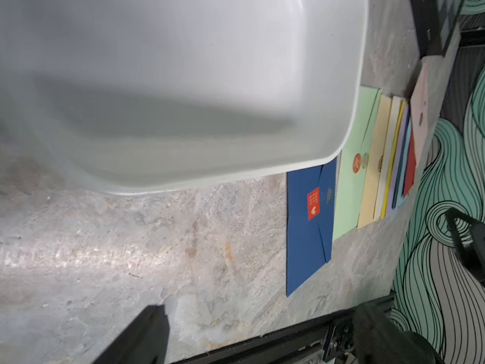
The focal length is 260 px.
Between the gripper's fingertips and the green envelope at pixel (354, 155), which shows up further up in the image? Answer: the green envelope at pixel (354, 155)
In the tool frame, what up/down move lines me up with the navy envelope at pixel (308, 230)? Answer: down: 0.136 m
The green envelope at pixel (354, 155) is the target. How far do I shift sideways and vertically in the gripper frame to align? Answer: right: 0.145 m, then down: 0.076 m
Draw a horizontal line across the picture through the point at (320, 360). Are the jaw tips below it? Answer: no
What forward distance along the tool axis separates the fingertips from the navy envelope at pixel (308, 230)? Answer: 0.210 m
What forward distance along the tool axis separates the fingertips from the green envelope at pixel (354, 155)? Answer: 0.303 m
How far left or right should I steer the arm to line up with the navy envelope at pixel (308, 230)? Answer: right: 0.063 m
